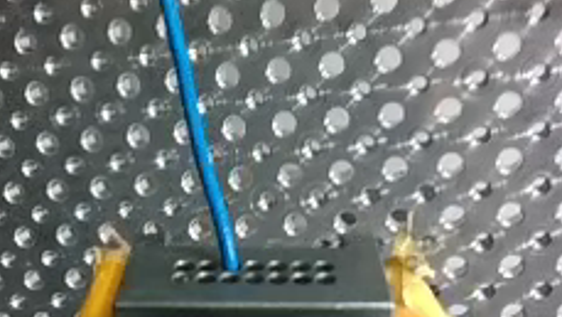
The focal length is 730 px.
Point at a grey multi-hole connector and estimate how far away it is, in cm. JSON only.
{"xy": [305, 301], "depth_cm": 11.9}
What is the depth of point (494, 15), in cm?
24.8
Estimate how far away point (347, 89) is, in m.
0.266
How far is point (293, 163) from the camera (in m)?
0.279
